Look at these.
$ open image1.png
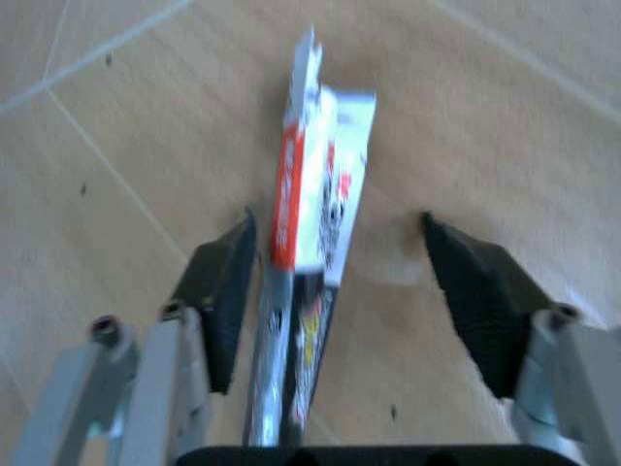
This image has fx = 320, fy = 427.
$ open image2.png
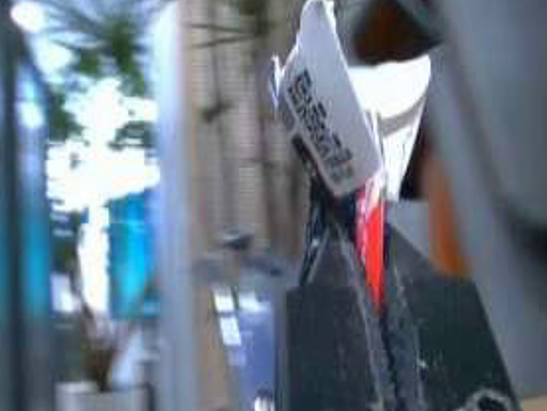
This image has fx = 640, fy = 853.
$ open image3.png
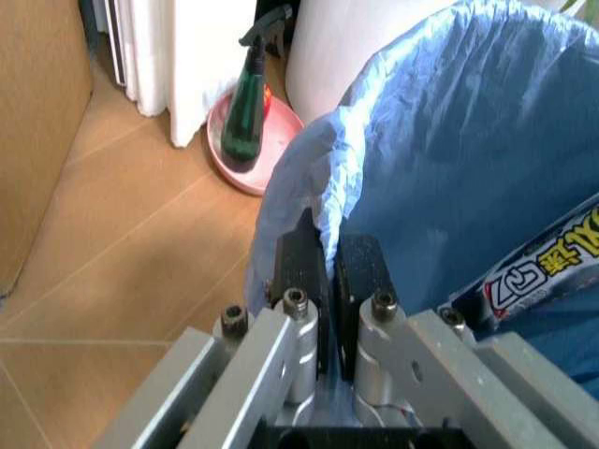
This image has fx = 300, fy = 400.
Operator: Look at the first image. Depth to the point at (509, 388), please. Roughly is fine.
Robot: 3 inches
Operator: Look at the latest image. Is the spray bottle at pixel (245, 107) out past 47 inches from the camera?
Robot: no
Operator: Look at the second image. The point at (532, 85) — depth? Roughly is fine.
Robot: 35 inches
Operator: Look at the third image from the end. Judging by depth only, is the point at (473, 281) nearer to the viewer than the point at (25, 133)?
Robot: yes
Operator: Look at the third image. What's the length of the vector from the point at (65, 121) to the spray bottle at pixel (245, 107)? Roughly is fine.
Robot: 11 inches
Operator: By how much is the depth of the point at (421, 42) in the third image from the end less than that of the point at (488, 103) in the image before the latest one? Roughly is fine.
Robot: 30 inches
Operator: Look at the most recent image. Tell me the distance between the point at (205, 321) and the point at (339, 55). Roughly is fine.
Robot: 17 inches
